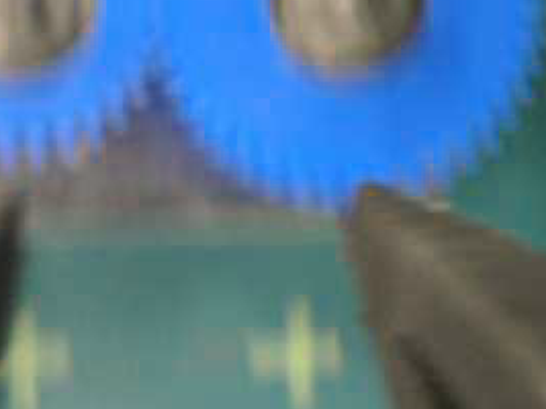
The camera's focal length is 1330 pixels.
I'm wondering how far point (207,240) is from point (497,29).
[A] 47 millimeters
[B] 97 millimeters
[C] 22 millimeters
[B] 97 millimeters
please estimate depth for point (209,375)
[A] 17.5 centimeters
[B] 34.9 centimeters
[B] 34.9 centimeters
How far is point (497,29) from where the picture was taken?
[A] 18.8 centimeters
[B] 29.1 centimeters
[B] 29.1 centimeters
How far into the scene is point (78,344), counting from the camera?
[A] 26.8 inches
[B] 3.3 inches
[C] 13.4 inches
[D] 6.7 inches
[C] 13.4 inches
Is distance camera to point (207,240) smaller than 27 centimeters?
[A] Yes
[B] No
[B] No
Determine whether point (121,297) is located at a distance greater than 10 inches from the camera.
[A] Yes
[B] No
[A] Yes
